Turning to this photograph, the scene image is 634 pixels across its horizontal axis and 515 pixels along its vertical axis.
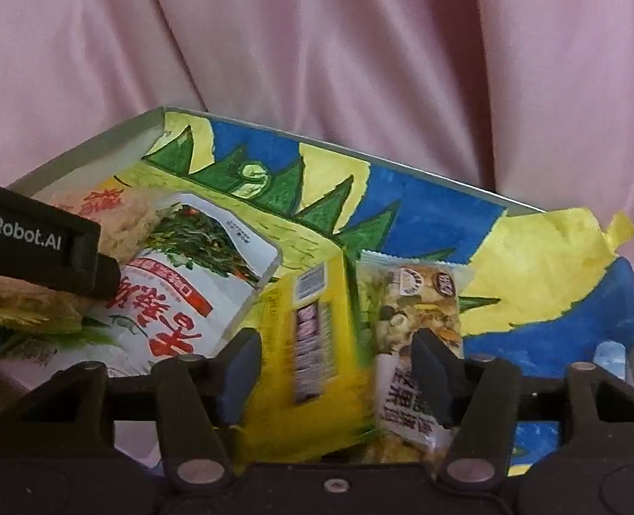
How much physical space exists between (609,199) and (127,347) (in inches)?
12.13

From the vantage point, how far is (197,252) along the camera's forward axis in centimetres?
22.8

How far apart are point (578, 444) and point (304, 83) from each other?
1.047 ft

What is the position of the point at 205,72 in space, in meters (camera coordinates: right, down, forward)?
(-0.086, -0.139, 0.324)

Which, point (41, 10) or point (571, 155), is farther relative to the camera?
point (41, 10)

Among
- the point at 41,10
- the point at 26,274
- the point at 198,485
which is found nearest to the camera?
the point at 198,485

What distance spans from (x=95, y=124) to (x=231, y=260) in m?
0.201

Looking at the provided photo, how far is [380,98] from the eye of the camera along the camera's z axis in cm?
32.1

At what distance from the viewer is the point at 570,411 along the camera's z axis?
71 millimetres

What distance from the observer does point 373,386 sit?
0.162 meters

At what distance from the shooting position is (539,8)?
0.735 feet

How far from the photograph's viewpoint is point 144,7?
11.82 inches

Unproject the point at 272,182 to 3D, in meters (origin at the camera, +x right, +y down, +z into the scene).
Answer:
(-0.031, -0.053, 0.324)

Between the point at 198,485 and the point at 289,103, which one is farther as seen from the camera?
the point at 289,103

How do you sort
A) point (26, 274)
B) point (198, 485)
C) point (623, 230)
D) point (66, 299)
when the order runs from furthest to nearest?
point (623, 230)
point (66, 299)
point (26, 274)
point (198, 485)

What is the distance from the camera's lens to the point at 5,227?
9.4 cm

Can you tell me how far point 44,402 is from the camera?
7.3 cm

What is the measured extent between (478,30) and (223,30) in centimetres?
18.1

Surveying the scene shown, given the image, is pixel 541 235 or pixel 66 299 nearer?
pixel 66 299

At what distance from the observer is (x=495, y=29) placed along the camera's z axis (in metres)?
0.239

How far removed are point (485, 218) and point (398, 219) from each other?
0.061 meters

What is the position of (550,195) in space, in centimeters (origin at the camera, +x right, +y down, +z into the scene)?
(16.1, -4.1, 28.7)
